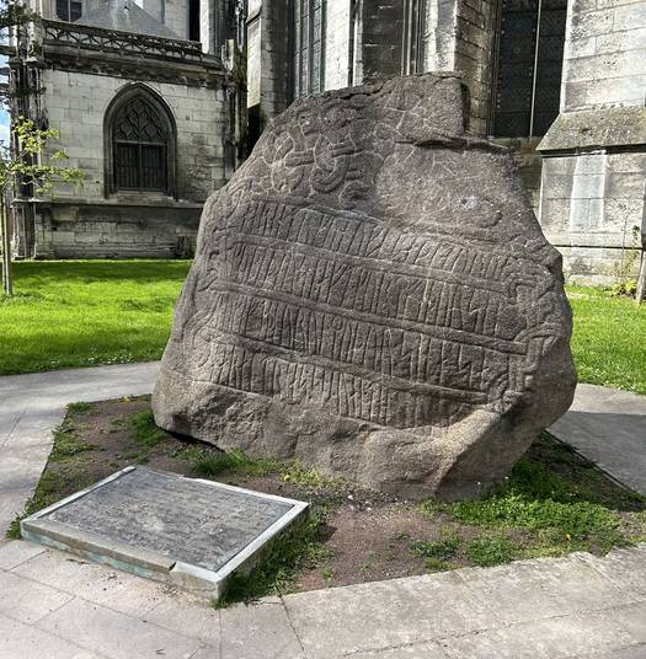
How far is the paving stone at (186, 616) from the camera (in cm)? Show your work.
Endpoints: (146, 613), (219, 645)
True size ≈ 27.7 cm
Size in pixels = √((219 − 146)² + (645 − 613)²) = 80 px
Focal length ≈ 650 px
Distance = focal length × true size / size in pixels = 650 × 27.7 / 80 = 225.1 cm
